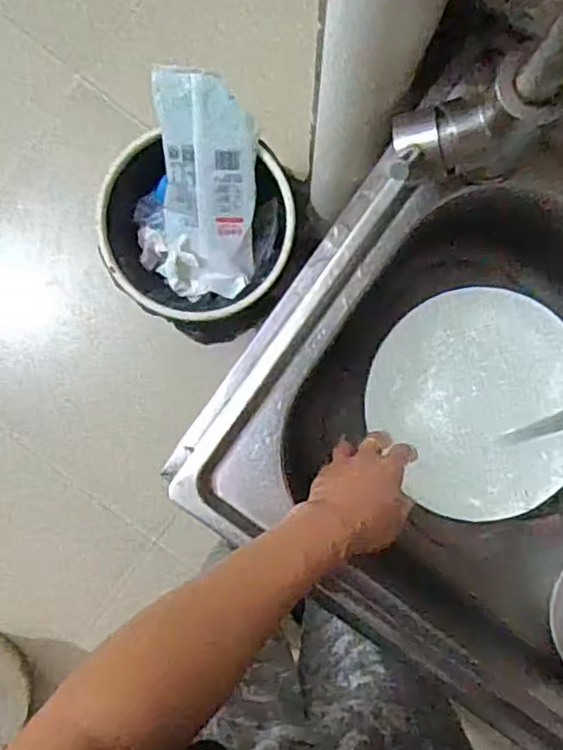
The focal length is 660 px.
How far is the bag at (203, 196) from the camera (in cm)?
91.2
